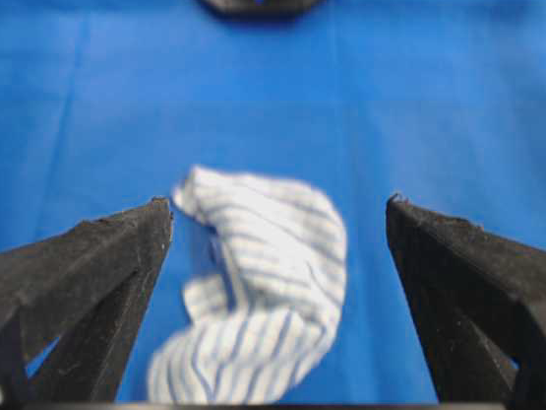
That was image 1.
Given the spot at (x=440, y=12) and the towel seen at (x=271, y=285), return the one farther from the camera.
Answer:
The spot at (x=440, y=12)
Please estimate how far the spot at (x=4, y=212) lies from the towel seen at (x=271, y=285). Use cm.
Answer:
Approximately 24 centimeters
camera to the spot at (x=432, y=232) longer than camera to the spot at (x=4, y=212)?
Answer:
No
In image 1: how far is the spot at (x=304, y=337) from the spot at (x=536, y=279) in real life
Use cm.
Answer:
Approximately 38 centimeters
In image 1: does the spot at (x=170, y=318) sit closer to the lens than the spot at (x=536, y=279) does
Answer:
No
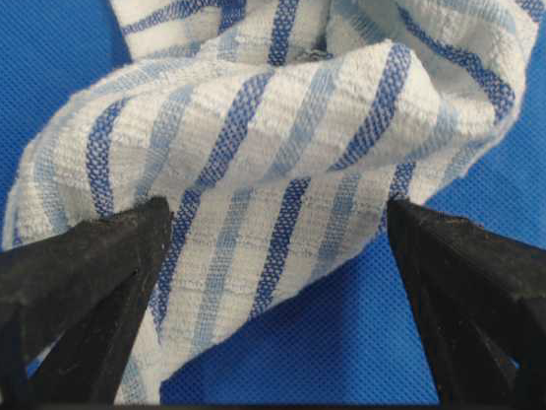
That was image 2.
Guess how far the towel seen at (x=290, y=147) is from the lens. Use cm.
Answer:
Approximately 14 centimeters
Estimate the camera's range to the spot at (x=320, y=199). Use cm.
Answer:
Approximately 16 centimeters
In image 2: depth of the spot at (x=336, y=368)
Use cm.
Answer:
Approximately 18 centimeters
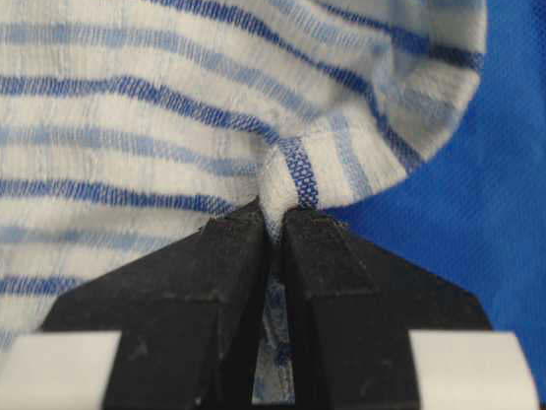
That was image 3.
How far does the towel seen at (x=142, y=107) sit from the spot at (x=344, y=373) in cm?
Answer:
Approximately 10 centimeters
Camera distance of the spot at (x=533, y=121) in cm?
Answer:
Approximately 16 centimeters
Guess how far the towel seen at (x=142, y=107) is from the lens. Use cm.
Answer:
Approximately 15 centimeters
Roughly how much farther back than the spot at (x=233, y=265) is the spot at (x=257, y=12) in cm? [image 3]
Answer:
Approximately 5 centimeters
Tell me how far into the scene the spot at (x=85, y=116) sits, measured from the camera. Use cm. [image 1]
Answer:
Approximately 58 centimeters
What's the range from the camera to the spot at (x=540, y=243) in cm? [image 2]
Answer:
Approximately 18 centimeters
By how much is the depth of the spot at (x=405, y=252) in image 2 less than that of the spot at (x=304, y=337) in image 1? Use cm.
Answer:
32 centimeters
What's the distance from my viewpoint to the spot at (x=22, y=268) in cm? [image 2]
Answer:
Approximately 11 centimeters
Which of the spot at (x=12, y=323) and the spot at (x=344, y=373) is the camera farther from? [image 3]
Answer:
The spot at (x=12, y=323)
